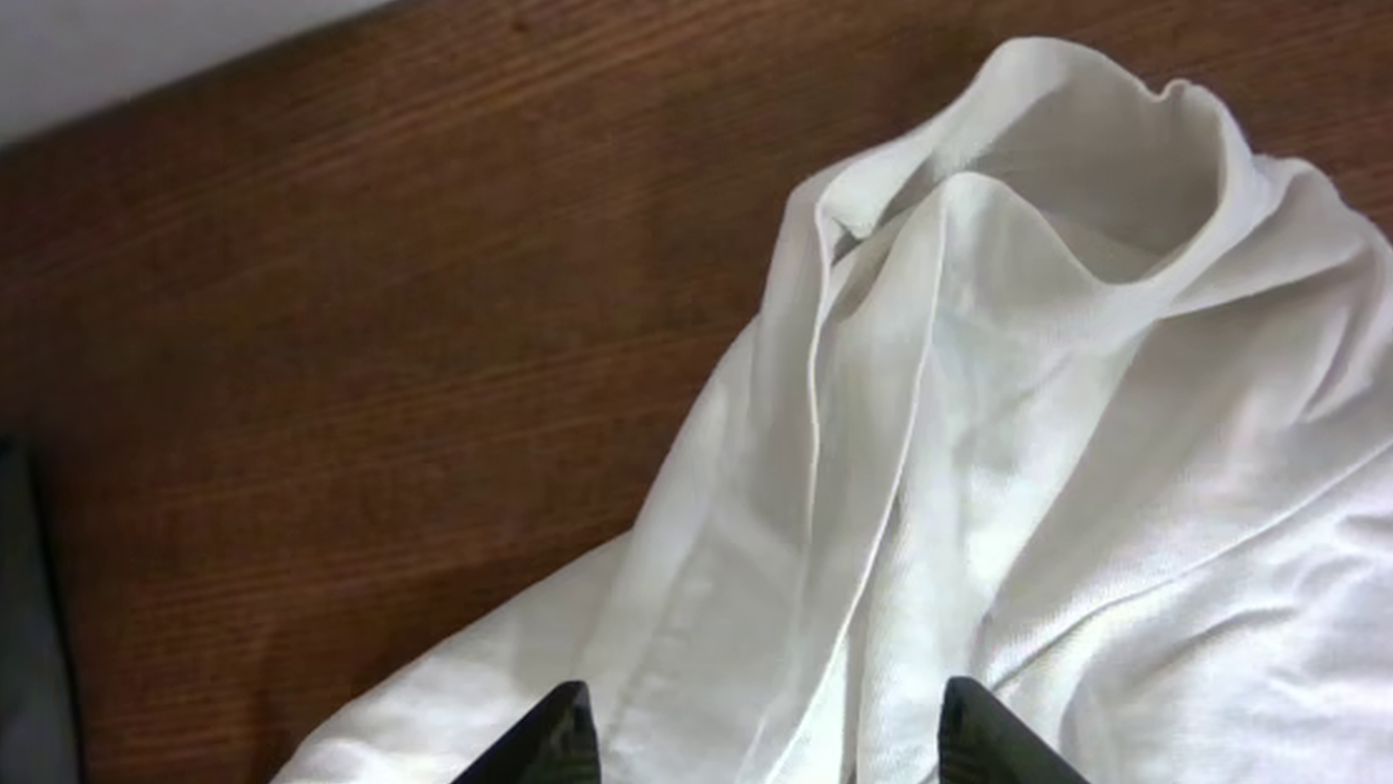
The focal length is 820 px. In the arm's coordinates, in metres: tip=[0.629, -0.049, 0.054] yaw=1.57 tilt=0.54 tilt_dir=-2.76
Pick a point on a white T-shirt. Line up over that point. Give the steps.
White T-shirt: pixel (1081, 467)
Going straight down, the gripper lands at: (823, 647)
Error right in the image ≈ 0.043 m
Error up in the image ≈ 0.030 m
Image right, in the arm's axes = (cos(yaw), sin(yaw)) = (cos(1.57), sin(1.57)) = (0.001, 1.000)
Image up, in the arm's axes = (-sin(yaw), cos(yaw)) = (-1.000, 0.001)
Move = error right × image right + error up × image up = 0.043 × (0.001, 1.000) + 0.030 × (-1.000, 0.001) = (-0.030, 0.043) m
Goal = tip + move = (0.629, -0.049) + (-0.030, 0.043) = (0.599, -0.006) m
Length of the move = √((-0.030)² + 0.043²) = 0.052 m
Lined up before moving (within 0.02 m)? 0.052 ≥ 0.02, so no
